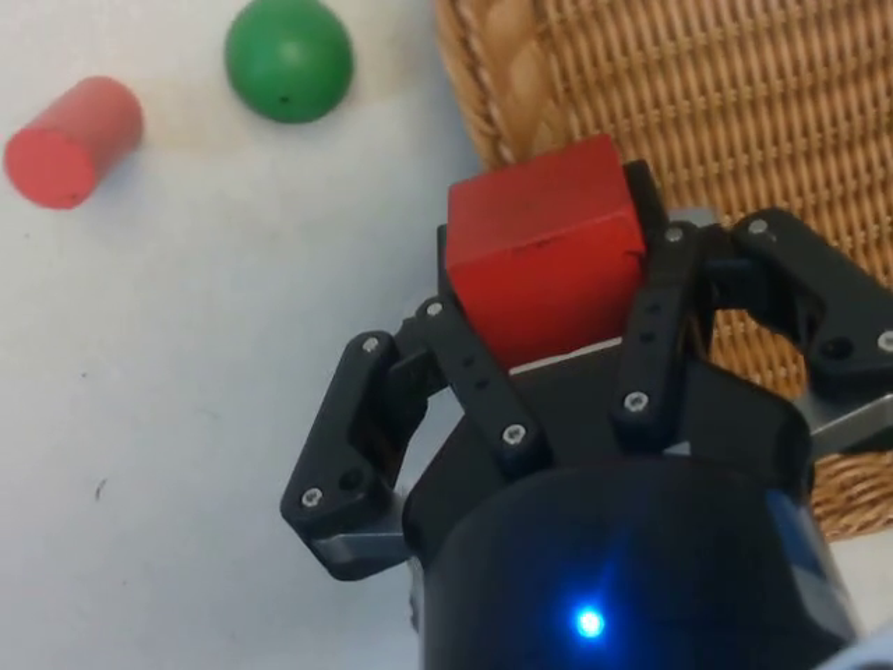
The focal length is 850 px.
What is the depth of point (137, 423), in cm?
41.6
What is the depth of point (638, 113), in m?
0.324
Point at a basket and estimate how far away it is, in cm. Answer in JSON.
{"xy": [755, 103], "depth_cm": 32.1}
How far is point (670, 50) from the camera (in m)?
0.310
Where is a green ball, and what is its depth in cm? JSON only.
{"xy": [289, 56], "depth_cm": 28.0}
